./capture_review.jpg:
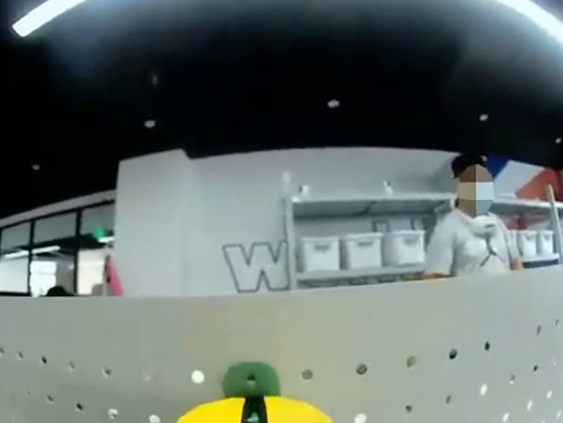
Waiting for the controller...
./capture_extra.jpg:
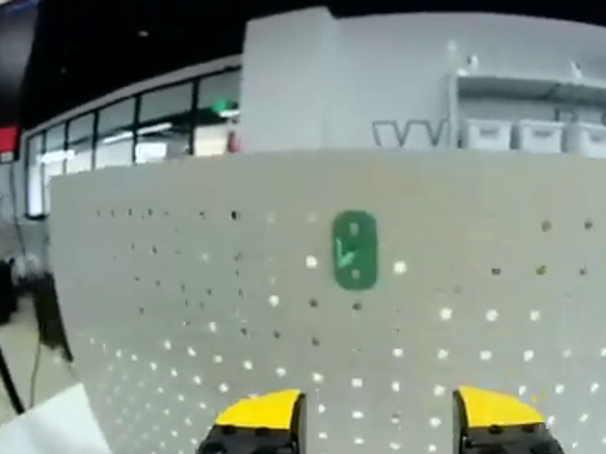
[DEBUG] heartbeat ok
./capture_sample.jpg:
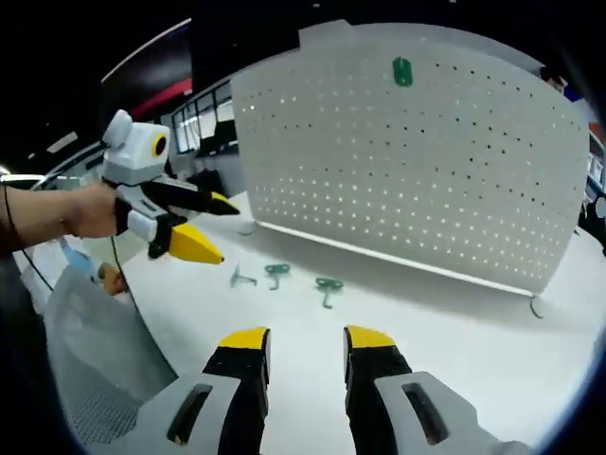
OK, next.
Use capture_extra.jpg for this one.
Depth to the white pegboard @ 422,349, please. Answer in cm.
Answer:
18.5 cm.
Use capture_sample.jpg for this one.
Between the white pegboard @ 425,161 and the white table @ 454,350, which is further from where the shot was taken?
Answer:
The white pegboard.
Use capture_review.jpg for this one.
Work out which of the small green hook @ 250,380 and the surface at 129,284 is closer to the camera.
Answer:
The small green hook @ 250,380.
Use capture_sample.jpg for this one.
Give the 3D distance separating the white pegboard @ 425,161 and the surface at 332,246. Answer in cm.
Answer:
23.9 cm.
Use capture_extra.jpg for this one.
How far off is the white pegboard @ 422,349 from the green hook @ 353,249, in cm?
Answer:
7.1 cm.
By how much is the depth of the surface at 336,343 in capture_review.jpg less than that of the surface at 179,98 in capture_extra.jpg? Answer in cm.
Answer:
389.3 cm.
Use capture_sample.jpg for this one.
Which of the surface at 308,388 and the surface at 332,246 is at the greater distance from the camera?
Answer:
The surface at 332,246.
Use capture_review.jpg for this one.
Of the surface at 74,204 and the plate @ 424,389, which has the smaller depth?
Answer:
The plate @ 424,389.
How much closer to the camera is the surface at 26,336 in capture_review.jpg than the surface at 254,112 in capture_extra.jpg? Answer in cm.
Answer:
271.0 cm.
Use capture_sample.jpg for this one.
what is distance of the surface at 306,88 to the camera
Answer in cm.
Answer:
26.5 cm.
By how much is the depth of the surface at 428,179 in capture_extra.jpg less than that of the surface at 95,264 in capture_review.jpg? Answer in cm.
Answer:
294.8 cm.
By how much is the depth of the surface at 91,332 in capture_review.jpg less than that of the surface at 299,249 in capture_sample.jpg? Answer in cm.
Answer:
28.7 cm.
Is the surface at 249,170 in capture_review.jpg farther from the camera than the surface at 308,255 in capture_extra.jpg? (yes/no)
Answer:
Yes.
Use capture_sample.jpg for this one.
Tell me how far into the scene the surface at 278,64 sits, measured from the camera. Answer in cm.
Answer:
25.8 cm.
